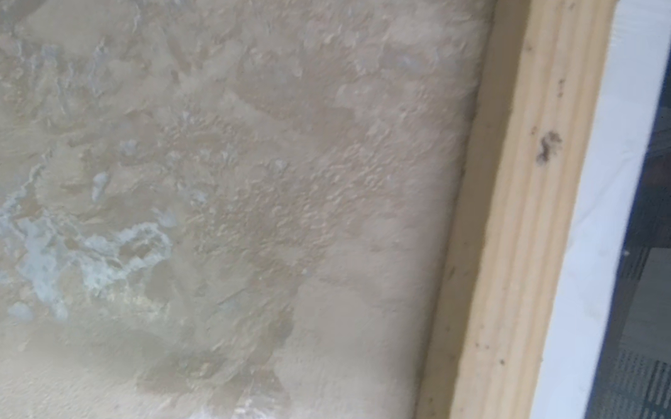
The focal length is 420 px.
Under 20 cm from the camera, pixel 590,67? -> Yes
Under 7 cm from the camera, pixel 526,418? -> No
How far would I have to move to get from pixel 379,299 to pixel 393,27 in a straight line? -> About 7.6 cm
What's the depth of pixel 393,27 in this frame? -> About 14.0 cm
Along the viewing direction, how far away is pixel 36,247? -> About 11.7 cm
